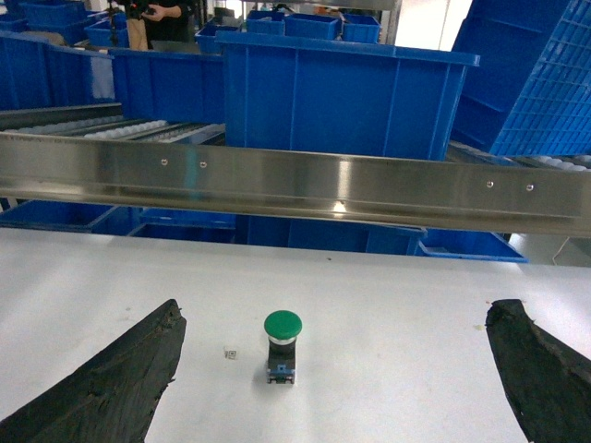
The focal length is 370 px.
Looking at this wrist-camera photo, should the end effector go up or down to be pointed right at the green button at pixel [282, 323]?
down
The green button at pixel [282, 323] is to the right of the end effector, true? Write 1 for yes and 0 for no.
0
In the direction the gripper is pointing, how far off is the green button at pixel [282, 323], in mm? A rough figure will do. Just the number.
198
